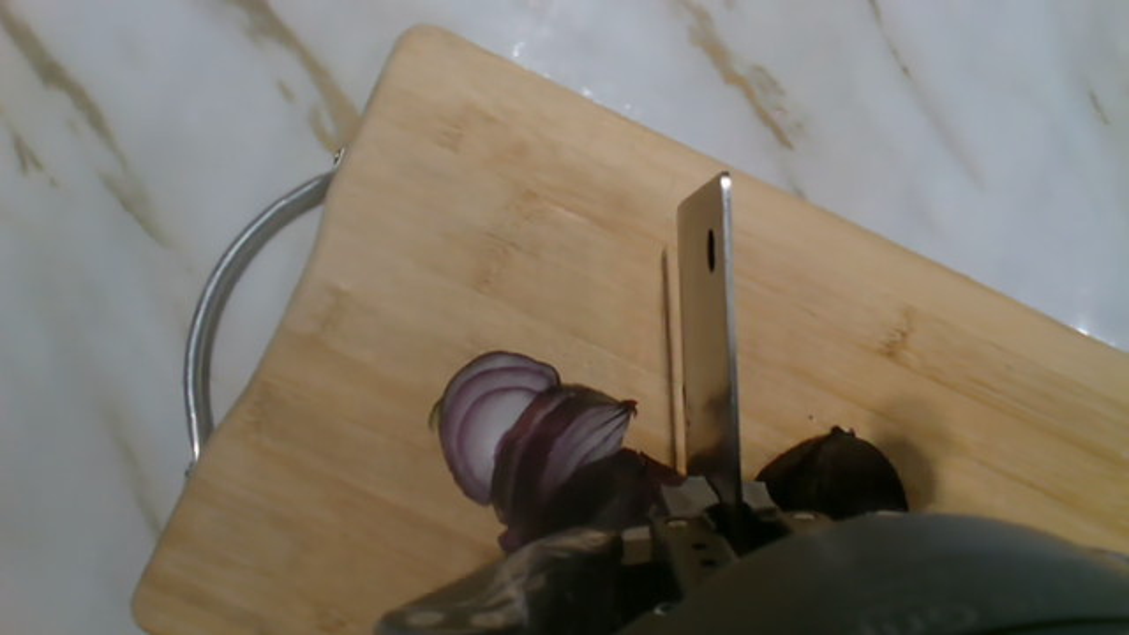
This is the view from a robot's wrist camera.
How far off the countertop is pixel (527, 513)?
2 inches.
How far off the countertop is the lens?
12 inches.
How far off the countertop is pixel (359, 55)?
0 inches.
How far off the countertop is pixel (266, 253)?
0 inches.
